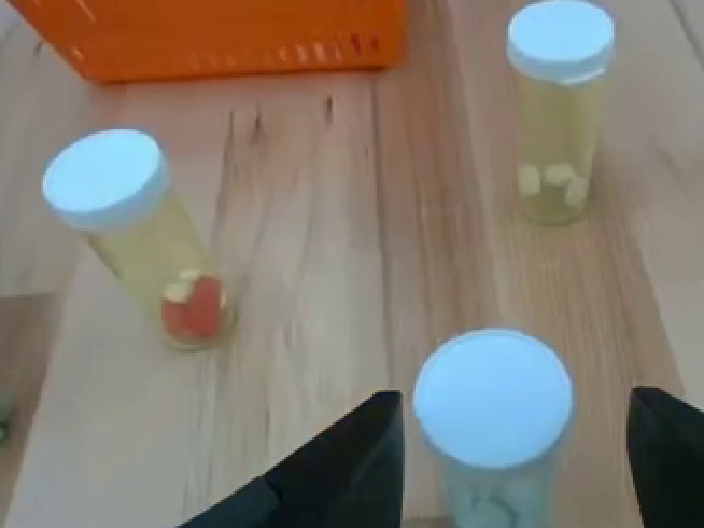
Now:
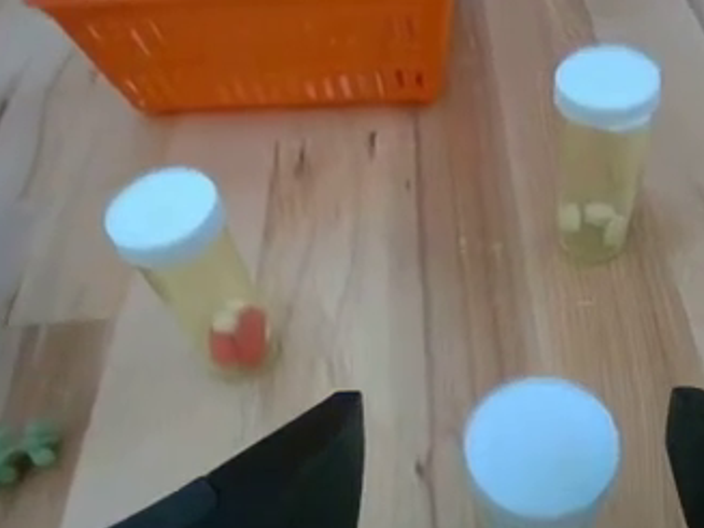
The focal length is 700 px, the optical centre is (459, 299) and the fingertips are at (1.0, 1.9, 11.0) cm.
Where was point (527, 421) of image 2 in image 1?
[481, 372]
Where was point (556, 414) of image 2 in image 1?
[509, 364]
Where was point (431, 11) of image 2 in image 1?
out of view
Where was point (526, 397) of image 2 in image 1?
[479, 348]
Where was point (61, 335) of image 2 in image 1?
[9, 309]
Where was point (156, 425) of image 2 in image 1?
[108, 399]
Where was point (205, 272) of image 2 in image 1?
[151, 237]
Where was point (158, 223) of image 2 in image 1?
[98, 184]
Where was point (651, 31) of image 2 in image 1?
out of view
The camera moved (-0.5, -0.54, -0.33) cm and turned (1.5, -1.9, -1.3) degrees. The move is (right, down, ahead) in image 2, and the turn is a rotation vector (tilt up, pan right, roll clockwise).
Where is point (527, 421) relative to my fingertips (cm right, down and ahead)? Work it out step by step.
Same point in image 1: (481, 372)
Lens distortion: small
With the camera's turn undone = (481, 372) rotated by (-1.5, 1.9, 1.3) degrees = (502, 391)
Disparity in y = 391 - 421 = -30 px
Pixels from centre = 391 - 299 = 92 px
Depth = (focal length * move down - pixels from centre * move ahead) / disparity = (700 * (-0.54) - 92 * (-0.33)) / (-30) = (-378 - (-30.36)) / (-30) = -347.64 / (-30) = 11.6 cm
Right of the camera = (x - centre x) * depth / focal length = (527 - 459) * 11.6 / 700 = 1.1 cm
Down from the camera = (y - centre y) * depth / focal length = (421 - 299) * 11.6 / 700 = 2.0 cm
Offset = (right, down, depth) - fingertips = (1.1, 2.0, 11.6) - (1.0, 1.9, 11.0) = (0.1, 0.1, 0.6) cm
If I closed now, would that point be between the fingertips? maybe
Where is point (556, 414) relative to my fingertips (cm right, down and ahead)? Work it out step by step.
Same point in image 1: (509, 364)
Lens distortion: small
With the camera's turn undone = (509, 364) rotated by (-1.5, 1.9, 1.3) degrees = (531, 384)
Disparity in y = 384 - 414 = -30 px
Pixels from centre = 384 - 299 = 85 px
Depth = (focal length * move down - pixels from centre * move ahead) / disparity = (700 * (-0.54) - 85 * (-0.33)) / (-30) = (-378 - (-28.05)) / (-30) = -349.95 / (-30) = 11.7 cm
Right of the camera = (x - centre x) * depth / focal length = (556 - 459) * 11.7 / 700 = 1.6 cm
Down from the camera = (y - centre y) * depth / focal length = (414 - 299) * 11.7 / 700 = 1.9 cm
Offset = (right, down, depth) - fingertips = (1.6, 1.9, 11.7) - (1.0, 1.9, 11.0) = (0.6, 0.0, 0.7) cm
If I closed now, would that point be between the fingertips? maybe
